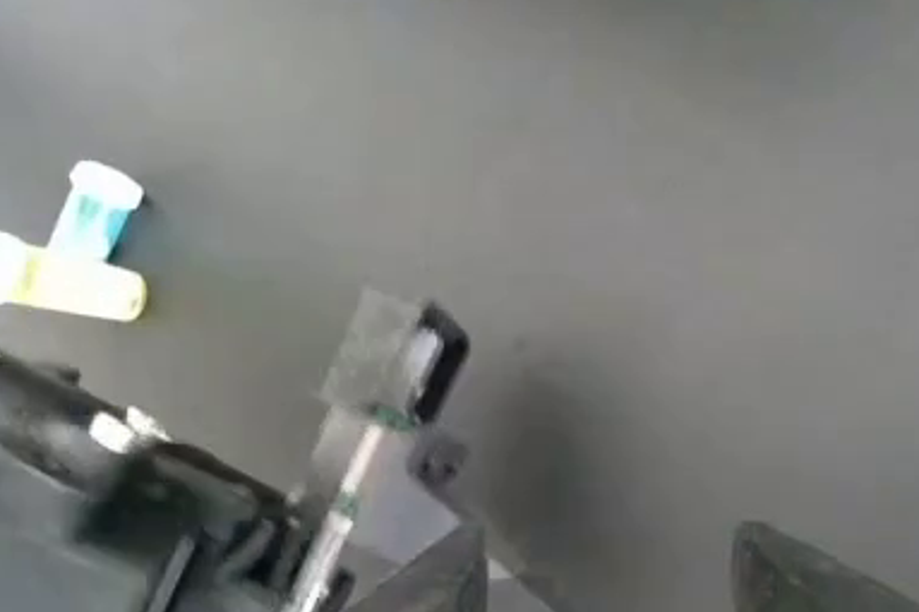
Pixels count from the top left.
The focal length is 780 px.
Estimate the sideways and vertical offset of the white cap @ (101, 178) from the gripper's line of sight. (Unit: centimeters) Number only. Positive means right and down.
(-19.4, -3.7)
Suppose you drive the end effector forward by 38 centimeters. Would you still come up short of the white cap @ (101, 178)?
No.
